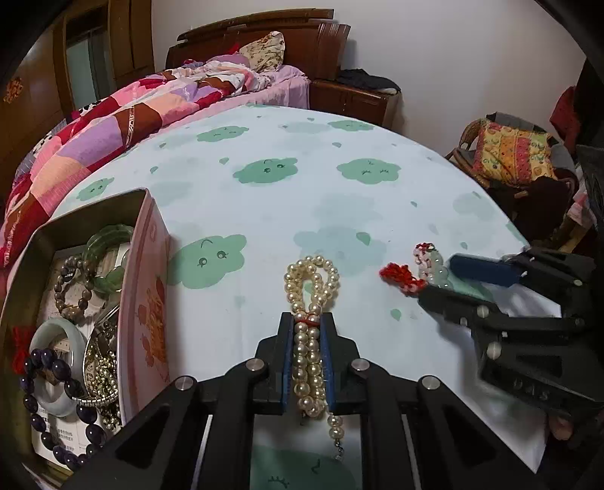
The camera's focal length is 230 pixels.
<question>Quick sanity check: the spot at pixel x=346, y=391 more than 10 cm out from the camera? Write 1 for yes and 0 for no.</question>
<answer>0</answer>
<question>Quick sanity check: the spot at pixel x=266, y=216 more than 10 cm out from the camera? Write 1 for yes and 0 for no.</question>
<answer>1</answer>
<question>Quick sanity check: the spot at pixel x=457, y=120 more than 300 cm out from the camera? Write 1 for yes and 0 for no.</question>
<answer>0</answer>
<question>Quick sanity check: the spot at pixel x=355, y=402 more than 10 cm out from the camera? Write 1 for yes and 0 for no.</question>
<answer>0</answer>
